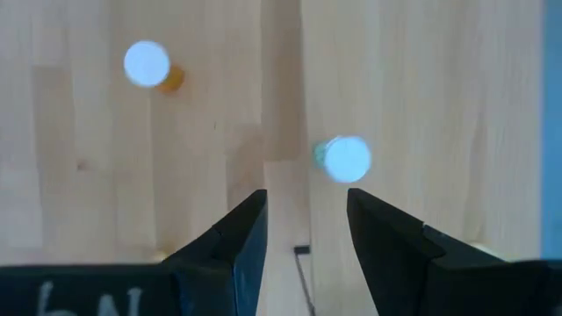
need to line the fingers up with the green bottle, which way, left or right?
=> Right, no doubt.
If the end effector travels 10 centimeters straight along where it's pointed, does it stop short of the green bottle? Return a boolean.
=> False
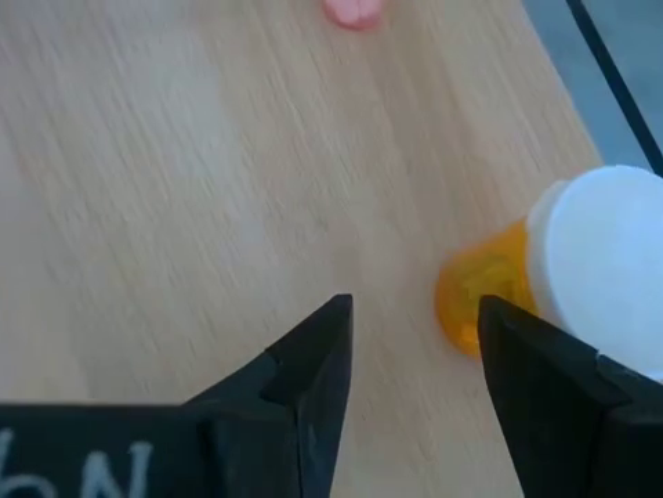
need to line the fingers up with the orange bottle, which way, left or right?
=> Right, no doubt.
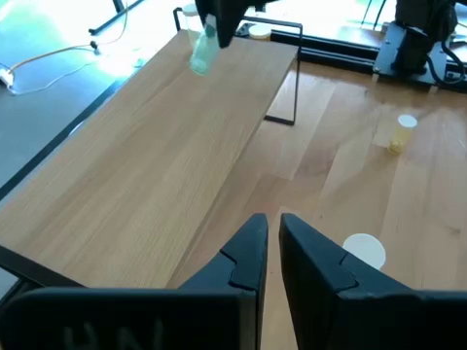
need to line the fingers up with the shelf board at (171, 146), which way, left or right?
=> Left, no doubt.
